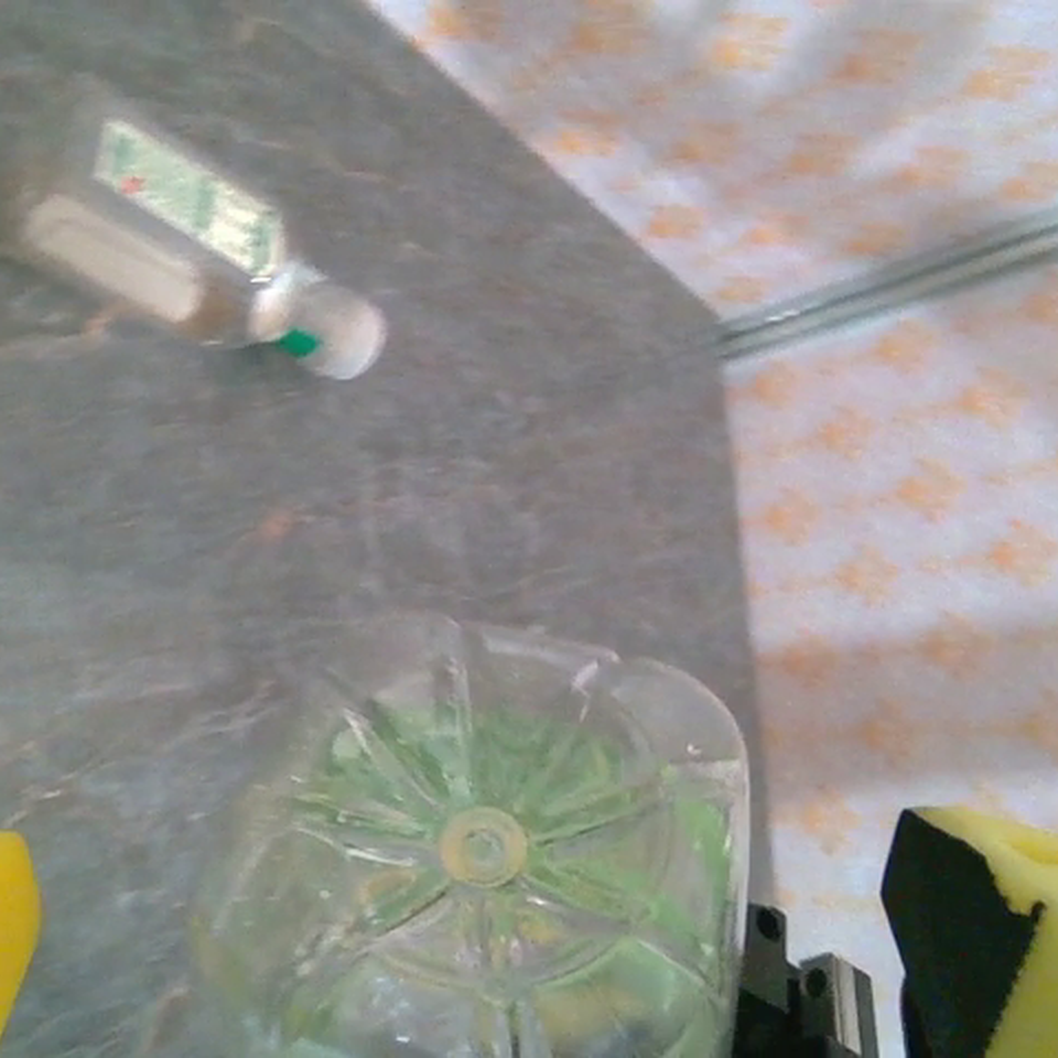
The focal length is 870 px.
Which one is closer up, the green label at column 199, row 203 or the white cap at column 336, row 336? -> the green label
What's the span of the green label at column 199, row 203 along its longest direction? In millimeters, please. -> around 75 mm
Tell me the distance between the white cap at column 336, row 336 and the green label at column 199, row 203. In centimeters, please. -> around 8.7 cm
